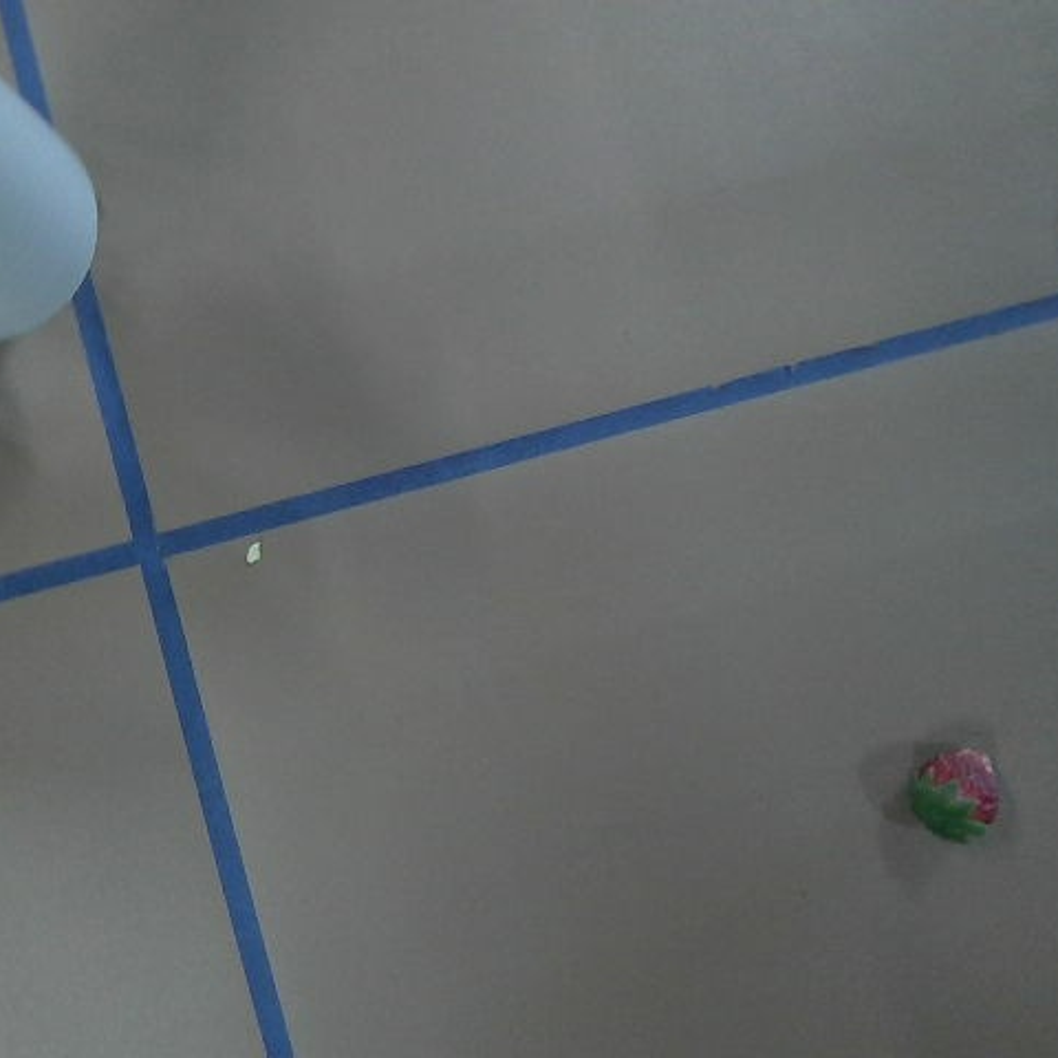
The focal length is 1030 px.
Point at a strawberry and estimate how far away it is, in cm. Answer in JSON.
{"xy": [957, 783], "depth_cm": 38.5}
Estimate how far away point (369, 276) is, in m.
0.409
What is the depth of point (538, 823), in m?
0.401
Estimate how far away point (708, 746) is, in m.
0.407
